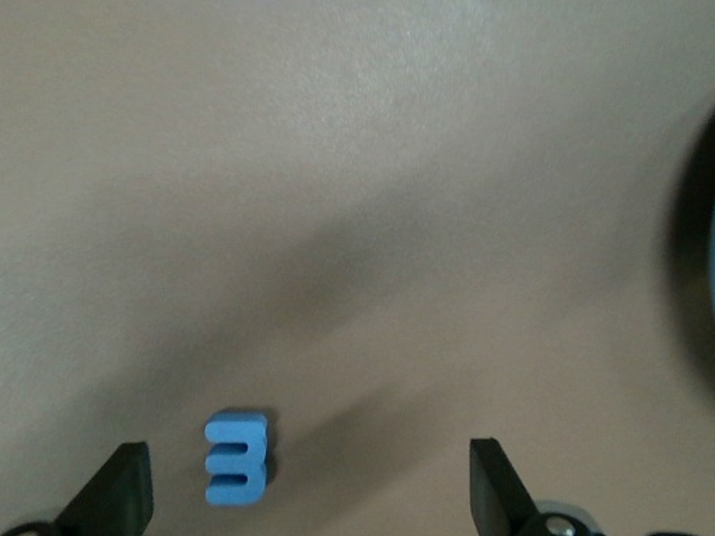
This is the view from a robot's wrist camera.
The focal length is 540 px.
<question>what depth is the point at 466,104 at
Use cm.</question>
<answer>Around 20.8 cm</answer>
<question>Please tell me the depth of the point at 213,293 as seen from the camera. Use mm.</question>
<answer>Around 210 mm</answer>
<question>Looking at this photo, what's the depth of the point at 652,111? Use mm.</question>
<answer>Around 217 mm</answer>
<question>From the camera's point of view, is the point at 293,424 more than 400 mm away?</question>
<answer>No</answer>
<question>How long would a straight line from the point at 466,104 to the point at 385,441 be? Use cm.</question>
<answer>Around 14.1 cm</answer>
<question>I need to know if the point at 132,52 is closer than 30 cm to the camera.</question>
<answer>Yes</answer>
